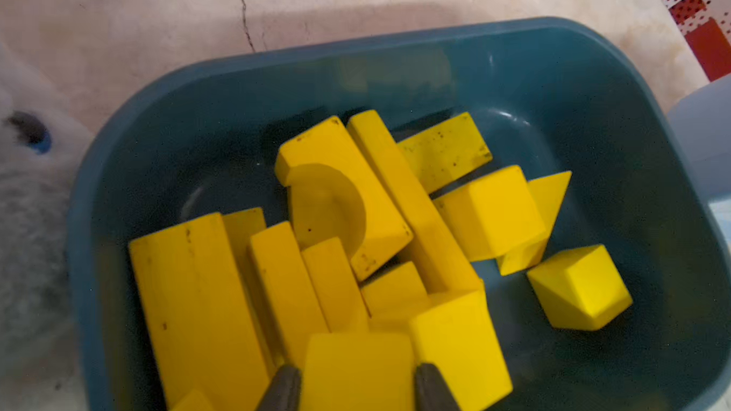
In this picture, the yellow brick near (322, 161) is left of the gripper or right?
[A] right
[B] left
[B]
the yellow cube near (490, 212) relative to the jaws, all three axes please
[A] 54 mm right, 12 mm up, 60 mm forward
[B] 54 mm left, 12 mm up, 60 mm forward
[A]
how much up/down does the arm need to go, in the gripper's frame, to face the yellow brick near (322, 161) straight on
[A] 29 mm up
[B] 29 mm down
[A]
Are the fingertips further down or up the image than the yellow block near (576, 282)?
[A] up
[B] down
[B]
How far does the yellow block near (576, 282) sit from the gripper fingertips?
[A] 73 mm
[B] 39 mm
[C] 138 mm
[C]
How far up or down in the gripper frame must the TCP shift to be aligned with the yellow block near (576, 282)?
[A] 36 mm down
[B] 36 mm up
[A]
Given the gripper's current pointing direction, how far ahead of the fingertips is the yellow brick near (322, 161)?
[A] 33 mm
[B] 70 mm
[B]
